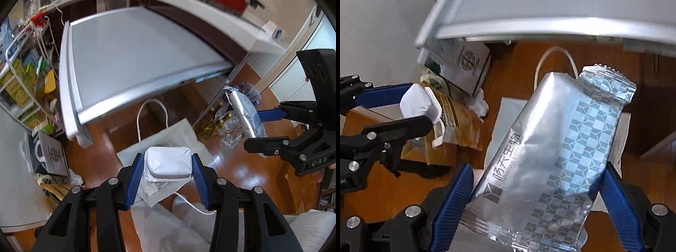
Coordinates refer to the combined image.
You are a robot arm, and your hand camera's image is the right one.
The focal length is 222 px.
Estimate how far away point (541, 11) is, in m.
0.23
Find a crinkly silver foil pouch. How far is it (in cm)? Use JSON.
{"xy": [547, 158], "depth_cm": 10.8}
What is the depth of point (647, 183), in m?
0.75
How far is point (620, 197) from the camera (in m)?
0.08
